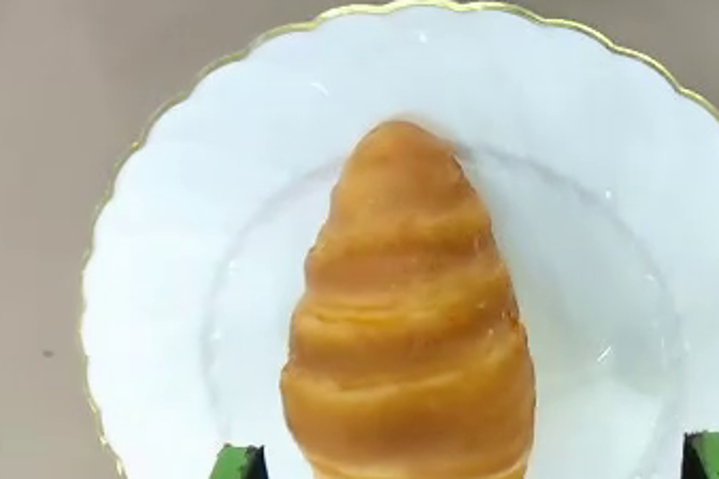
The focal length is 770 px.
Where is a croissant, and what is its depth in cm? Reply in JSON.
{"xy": [409, 373], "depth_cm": 18.4}
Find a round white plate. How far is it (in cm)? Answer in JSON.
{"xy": [645, 235], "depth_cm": 20.2}
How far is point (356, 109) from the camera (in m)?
0.20
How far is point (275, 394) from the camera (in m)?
0.23
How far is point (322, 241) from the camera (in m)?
0.20
